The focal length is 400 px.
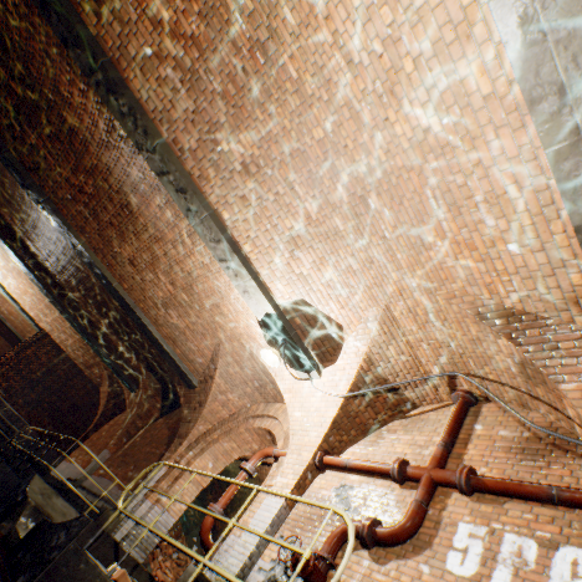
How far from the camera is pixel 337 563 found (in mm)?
4947

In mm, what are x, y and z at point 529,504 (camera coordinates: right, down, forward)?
(2700, 2434, 4317)

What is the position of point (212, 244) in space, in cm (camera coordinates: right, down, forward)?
(-136, -76, 695)

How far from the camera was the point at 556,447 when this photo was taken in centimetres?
475

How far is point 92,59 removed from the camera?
609cm

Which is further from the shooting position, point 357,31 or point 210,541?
point 210,541

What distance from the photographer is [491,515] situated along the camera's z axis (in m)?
4.43

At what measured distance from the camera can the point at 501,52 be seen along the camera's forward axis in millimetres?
3537

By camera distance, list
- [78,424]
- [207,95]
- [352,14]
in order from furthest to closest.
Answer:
1. [78,424]
2. [207,95]
3. [352,14]

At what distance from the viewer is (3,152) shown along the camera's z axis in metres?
9.46

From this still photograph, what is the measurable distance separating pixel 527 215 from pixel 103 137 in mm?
7170

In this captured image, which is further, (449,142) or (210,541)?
(210,541)

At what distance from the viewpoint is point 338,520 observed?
558 centimetres

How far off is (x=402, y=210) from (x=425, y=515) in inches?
154

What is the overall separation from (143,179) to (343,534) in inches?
269

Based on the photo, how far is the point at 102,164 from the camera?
8.33 m

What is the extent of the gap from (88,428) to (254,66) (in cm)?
1770

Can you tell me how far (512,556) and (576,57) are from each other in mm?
4567

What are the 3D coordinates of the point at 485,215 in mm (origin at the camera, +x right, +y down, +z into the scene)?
(2111, -788, 4449)

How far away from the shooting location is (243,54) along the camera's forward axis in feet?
17.2

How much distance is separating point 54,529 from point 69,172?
7.27 meters

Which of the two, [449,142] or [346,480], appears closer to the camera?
[449,142]

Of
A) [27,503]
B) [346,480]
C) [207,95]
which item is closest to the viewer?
[207,95]
